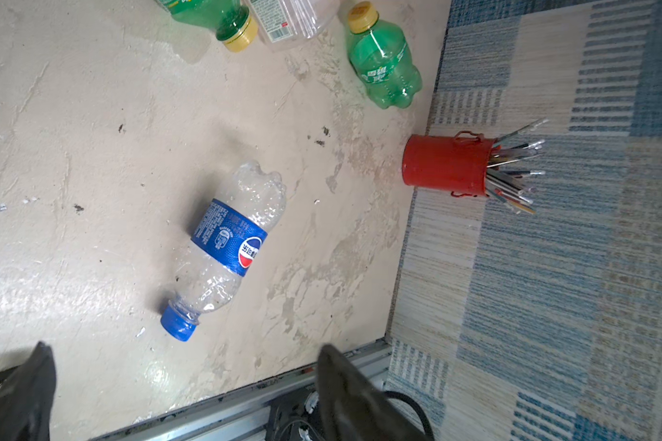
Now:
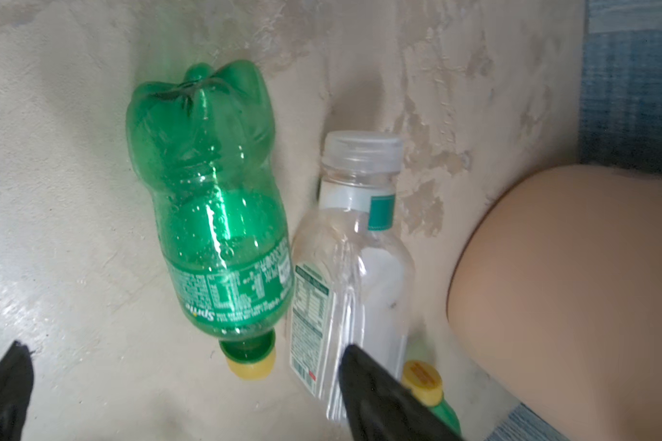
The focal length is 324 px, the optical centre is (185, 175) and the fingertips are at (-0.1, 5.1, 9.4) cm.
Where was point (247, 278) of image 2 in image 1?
out of view
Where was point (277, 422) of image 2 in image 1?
[296, 111]
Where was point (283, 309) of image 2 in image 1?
out of view
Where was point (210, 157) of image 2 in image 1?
out of view
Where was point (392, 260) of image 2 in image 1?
out of view
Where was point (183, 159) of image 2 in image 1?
out of view
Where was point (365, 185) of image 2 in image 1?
out of view
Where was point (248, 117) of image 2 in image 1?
out of view
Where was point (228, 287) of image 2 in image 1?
out of view
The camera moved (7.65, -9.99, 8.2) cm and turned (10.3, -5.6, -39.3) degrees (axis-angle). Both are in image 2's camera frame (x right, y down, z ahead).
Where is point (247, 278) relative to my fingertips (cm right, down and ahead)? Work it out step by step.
Same point in image 1: out of view, so can't triangulate
Depth ≈ 13.2 cm
Right of the camera ≈ 2.5 cm
Down from the camera ≈ 3.9 cm
From the fingertips = (right, down, depth) - fingertips = (2.5, 3.9, 13.2) - (-0.1, 5.1, 9.4) = (2.6, -1.2, 3.8) cm
Between the fingers? no
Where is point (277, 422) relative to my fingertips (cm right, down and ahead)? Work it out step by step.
Same point in image 1: (296, 111)
Lens distortion: small, but non-square pixels can throw off triangulation
Depth ≈ 28.3 cm
Right of the camera ≈ 8.1 cm
Down from the camera ≈ 20.4 cm
From the fingertips = (right, down, depth) - fingertips = (8.1, 20.4, 28.3) - (-0.1, 5.1, 9.4) = (8.2, 15.3, 18.9) cm
Between the fingers? no
